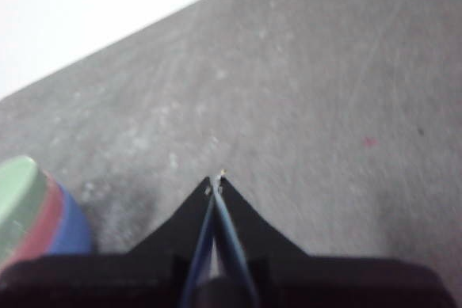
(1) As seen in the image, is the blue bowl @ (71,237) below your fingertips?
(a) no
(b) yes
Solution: b
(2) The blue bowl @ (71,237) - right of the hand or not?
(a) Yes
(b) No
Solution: b
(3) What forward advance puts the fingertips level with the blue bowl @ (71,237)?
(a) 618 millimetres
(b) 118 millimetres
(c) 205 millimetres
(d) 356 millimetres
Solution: b
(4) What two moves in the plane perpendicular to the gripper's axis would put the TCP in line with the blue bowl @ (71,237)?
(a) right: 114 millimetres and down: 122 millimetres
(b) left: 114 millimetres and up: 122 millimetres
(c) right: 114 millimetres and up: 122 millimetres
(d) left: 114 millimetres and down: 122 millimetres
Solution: d
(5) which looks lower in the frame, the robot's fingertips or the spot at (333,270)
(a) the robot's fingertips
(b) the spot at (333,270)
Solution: b
